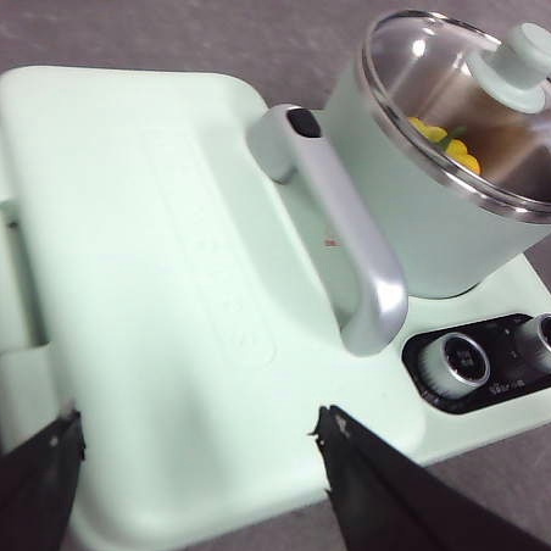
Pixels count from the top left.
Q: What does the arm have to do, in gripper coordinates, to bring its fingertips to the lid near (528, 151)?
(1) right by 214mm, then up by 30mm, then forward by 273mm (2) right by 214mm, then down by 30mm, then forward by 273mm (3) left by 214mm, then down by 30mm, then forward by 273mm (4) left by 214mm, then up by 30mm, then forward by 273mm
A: 1
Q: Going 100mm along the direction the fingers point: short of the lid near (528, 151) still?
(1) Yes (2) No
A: 1
